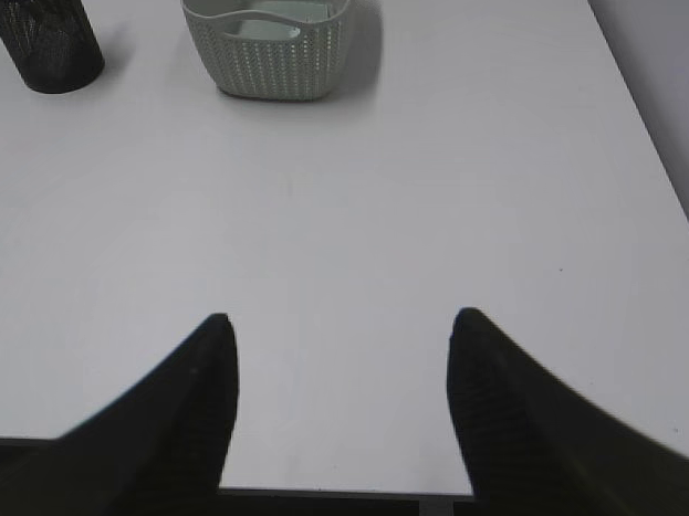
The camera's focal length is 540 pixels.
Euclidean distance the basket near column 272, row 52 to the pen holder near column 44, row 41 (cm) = 20.7
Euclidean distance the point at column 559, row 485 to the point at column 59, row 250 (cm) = 41.8
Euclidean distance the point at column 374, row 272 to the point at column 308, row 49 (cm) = 20.6
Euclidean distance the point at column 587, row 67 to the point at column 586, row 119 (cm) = 8.0
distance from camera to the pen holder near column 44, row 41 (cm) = 48.3
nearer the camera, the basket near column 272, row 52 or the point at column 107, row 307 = point at column 107, row 307
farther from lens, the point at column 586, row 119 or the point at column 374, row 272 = point at column 586, row 119
